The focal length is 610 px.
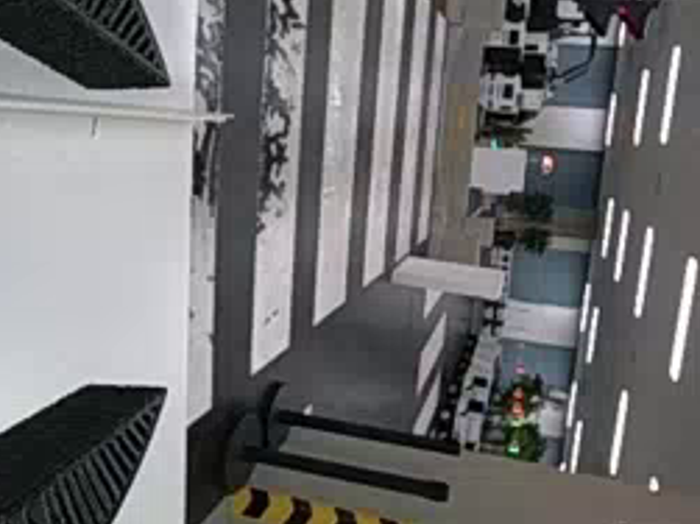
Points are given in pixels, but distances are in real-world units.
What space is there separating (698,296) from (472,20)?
11.711 feet

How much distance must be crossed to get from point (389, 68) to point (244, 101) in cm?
209.5

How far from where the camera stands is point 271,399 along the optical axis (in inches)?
112.33

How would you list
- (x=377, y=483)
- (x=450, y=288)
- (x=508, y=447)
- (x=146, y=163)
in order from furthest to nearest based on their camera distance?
(x=508, y=447), (x=450, y=288), (x=377, y=483), (x=146, y=163)

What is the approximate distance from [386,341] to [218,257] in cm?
309.5

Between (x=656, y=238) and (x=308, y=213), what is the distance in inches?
244.42

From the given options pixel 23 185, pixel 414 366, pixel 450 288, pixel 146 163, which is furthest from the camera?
pixel 414 366

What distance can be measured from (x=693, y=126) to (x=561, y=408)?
8.411 m

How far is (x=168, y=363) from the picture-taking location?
2.023ft

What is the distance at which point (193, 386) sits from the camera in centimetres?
217.6

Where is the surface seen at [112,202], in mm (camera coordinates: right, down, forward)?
(-195, -50, 506)

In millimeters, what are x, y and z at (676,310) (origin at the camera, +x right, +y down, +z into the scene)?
(3441, 515, 6219)

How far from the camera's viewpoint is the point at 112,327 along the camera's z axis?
0.529 m

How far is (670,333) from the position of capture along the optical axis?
20.865 feet

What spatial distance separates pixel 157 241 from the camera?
1.873ft

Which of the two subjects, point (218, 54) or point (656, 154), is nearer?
point (218, 54)

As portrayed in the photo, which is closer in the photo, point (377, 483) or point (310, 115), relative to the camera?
point (377, 483)

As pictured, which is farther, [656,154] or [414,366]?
[656,154]

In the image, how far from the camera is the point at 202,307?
2.157m

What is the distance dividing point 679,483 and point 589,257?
27.674 ft

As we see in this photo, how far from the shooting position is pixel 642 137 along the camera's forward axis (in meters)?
9.157

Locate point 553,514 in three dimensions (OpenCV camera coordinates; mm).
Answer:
(869, 1076, 2572)

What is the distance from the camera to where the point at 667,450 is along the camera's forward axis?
19.275ft
